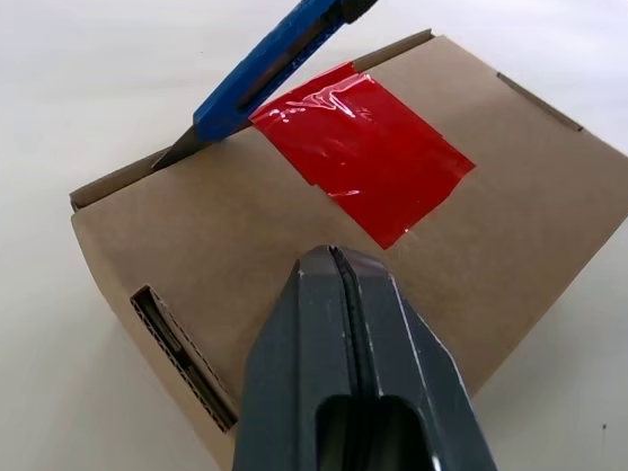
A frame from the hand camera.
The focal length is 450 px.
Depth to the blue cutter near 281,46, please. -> From where the picture was taken, the blue cutter near 281,46 is about 113 mm away.
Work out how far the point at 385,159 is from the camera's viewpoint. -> The estimated depth of the point at 385,159 from the camera is 131 mm.
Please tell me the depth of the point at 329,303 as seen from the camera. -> The camera's distance to the point at 329,303 comes out to 69 mm.
